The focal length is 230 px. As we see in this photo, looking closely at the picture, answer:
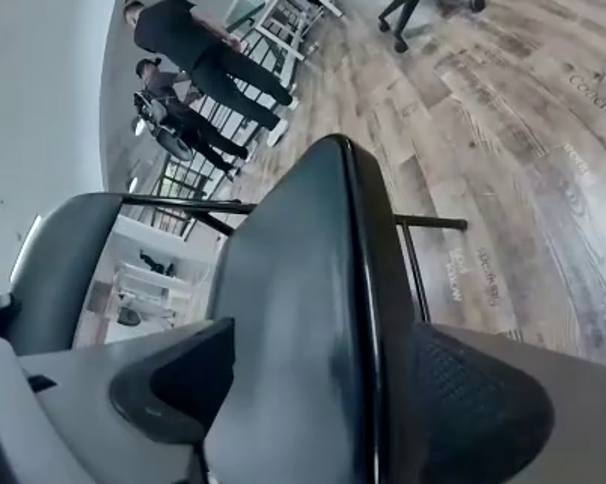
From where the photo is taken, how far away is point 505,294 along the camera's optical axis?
347 mm

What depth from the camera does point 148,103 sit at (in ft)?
5.657

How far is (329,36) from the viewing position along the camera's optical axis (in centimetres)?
179.8

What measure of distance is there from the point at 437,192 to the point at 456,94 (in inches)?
13.82

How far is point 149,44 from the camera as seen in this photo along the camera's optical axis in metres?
1.146

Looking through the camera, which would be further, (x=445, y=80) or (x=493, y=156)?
(x=445, y=80)

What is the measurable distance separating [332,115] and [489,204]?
1.013m

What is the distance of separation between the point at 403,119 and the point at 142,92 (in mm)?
2379

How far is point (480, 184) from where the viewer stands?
1.438 ft

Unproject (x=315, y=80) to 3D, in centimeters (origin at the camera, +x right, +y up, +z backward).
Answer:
(9.4, 132.8, -159.9)

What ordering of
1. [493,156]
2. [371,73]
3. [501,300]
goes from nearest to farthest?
[501,300] < [493,156] < [371,73]

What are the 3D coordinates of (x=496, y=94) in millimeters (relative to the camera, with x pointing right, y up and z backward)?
(530, 389, -417)

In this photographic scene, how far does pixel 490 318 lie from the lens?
36.0 centimetres

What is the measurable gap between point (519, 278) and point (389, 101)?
800 mm

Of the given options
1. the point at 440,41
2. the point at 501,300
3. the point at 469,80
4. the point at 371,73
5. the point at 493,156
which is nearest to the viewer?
the point at 501,300

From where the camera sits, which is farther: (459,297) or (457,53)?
(457,53)

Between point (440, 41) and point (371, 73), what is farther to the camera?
point (371, 73)

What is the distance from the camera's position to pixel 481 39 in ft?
1.510

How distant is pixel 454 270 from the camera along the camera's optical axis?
449 millimetres

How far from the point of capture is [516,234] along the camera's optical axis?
0.353m

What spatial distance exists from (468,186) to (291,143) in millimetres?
1257

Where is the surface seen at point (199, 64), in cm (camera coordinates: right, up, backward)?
(-79.6, 129.1, -131.5)

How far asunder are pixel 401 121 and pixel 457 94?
218mm
